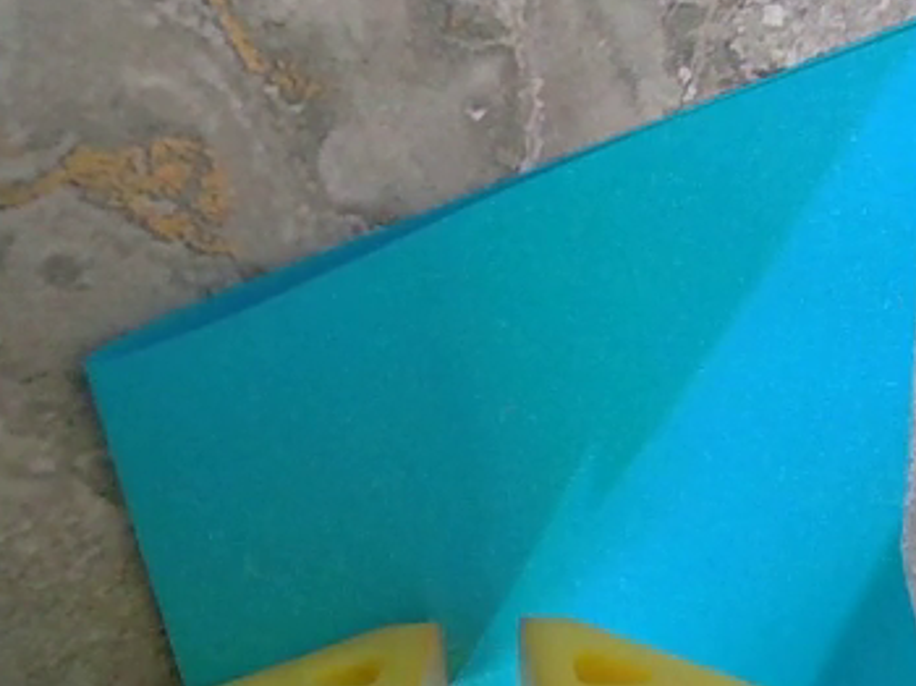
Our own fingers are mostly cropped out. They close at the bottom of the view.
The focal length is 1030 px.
[request] How far left/right, up/down and in/out from the fingertips is the part-folded turquoise paper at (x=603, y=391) in centimetres? Reply in plain English.
[reply] Getting the fingertips onto the part-folded turquoise paper requires moving 1.2 centimetres right, 2.2 centimetres up and 1.4 centimetres forward.
